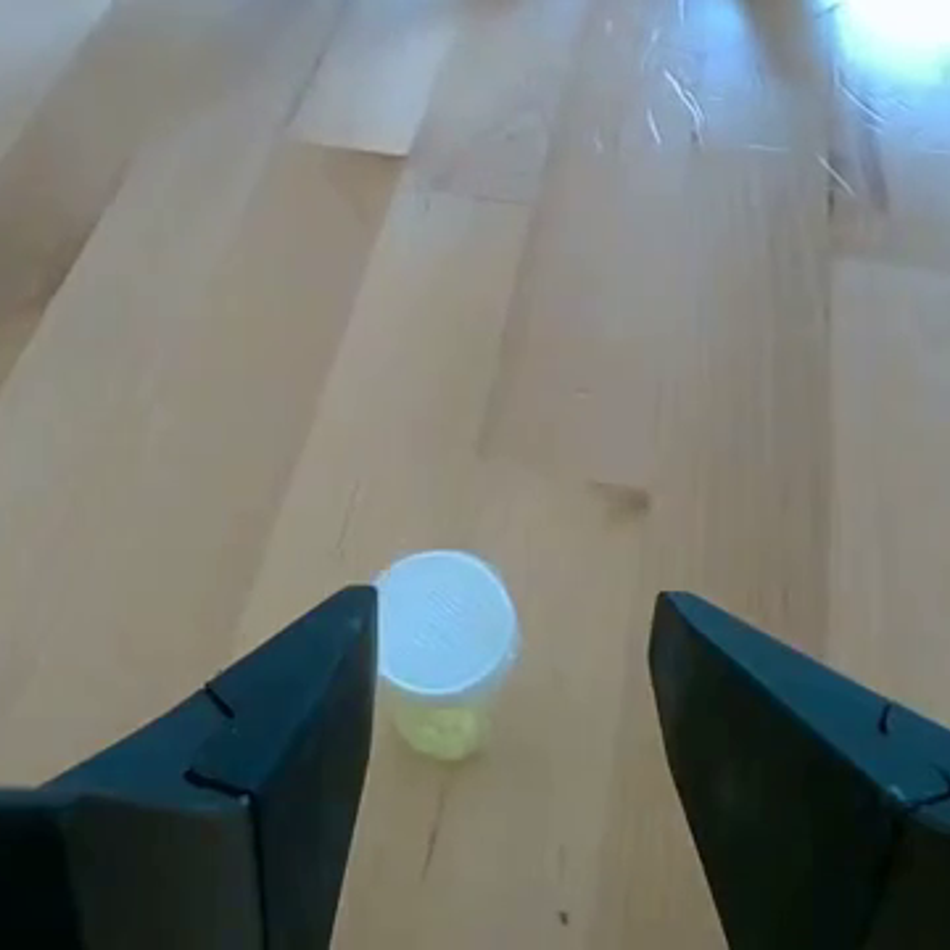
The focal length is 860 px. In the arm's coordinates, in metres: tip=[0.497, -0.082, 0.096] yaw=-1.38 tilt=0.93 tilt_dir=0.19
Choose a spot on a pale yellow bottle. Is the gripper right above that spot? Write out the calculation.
Pale yellow bottle: at (447, 608)
Going straight down, the gripper lands at: (487, 805)
Gap right in the picture ≈ -0.010 m
Gap up in the picture ≈ 0.019 m
Picture right, in the arm's axes = (cos(yaw), sin(yaw)) = (cos(-1.38), sin(-1.38)) = (0.190, -0.982)
Picture up, in the arm's axes = (-sin(yaw), cos(yaw)) = (0.982, 0.190)
Move = gap right · picture right + gap up · picture up = -0.010 · (0.190, -0.982) + 0.019 · (0.982, 0.190) = (0.017, 0.013) m
Target = tip + move = (0.497, -0.082) + (0.017, 0.013) = (0.514, -0.069) m
Distance to move = √(0.017² + 0.013²) = 0.021 m
Lined up (within 0.02 m)? 0.021 ≥ 0.02, so no
